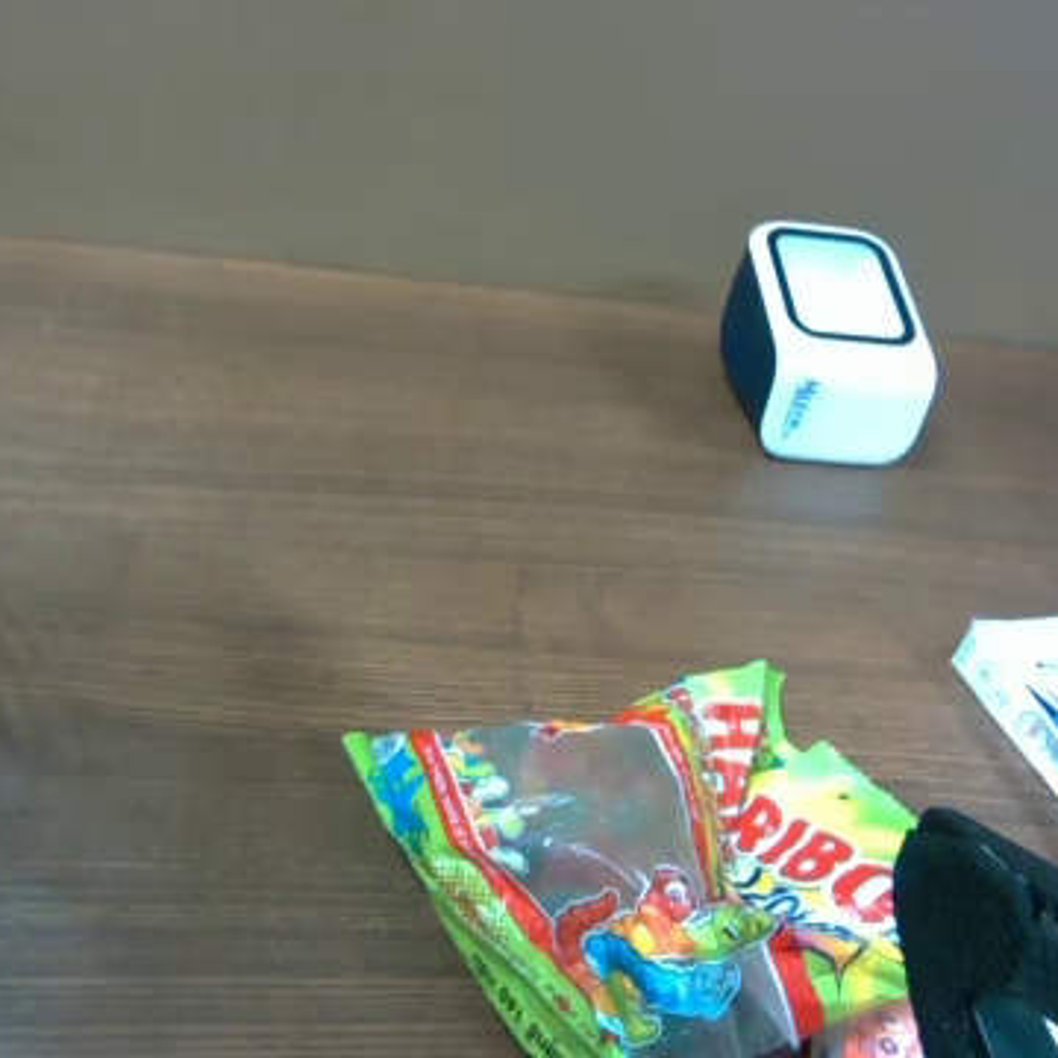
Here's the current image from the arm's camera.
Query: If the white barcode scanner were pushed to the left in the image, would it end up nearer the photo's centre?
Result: yes
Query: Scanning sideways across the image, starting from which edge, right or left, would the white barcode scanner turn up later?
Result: left
